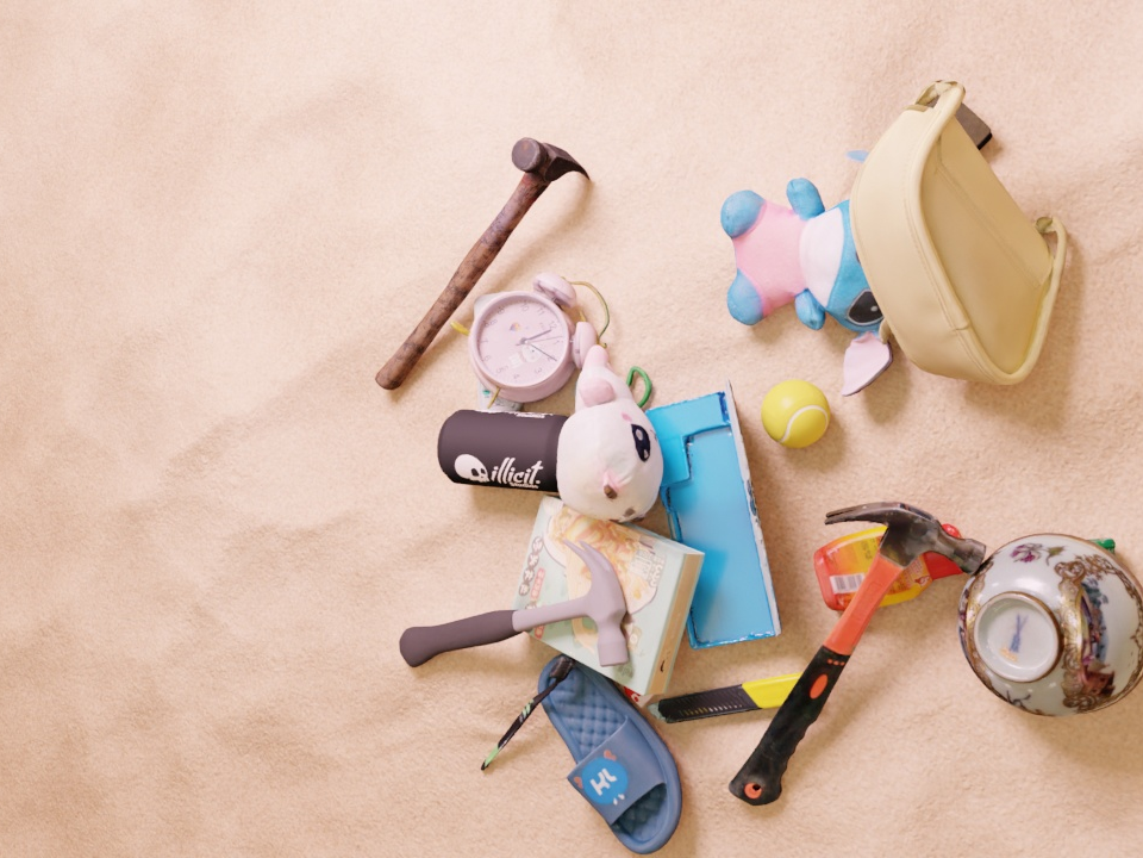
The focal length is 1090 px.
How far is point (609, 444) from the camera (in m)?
1.012
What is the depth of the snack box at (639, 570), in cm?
108.3
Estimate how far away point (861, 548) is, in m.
0.985
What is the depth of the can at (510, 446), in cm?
113.9
